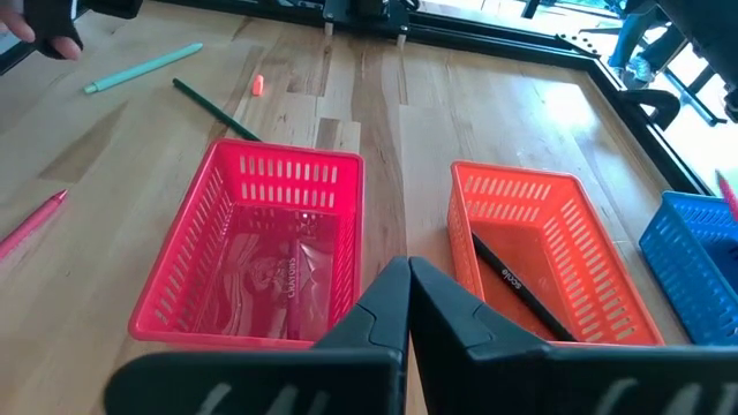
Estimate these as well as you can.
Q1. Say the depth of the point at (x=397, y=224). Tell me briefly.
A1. In camera coordinates, the point at (x=397, y=224) has a depth of 32.5 cm.

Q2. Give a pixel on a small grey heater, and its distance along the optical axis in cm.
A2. I'd need a view that shows the small grey heater, and this one doesn't.

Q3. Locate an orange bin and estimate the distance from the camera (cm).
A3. (x=554, y=259), 31.9 cm

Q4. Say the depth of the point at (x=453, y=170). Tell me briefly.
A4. The point at (x=453, y=170) sits 29.6 cm from the camera.

